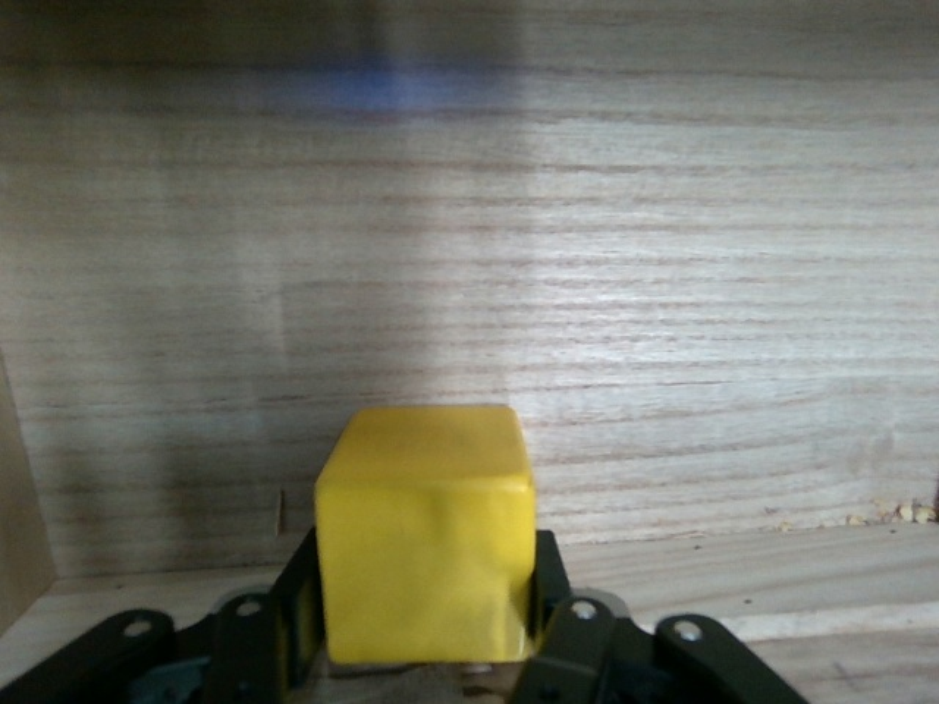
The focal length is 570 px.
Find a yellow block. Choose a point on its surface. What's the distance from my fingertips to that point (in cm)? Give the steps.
Where the fingertips would meet: pixel (435, 560), depth ≈ 16.4 cm
Yellow block: pixel (426, 487), depth ≈ 12.6 cm
Forward = object depth - fingertip depth = 12.6 - 16.4 = -3.8 cm
Right of the fingertips ≈ 0.0 cm
Down from the fingertips ≈ -3.0 cm
Distance = √(forward² + right² + down²) = √((-3.8)² + 0.0² + (-3.0)²) = 4.8 cm
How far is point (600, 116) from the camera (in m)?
0.156
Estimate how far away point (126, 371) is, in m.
0.162
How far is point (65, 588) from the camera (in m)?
0.172
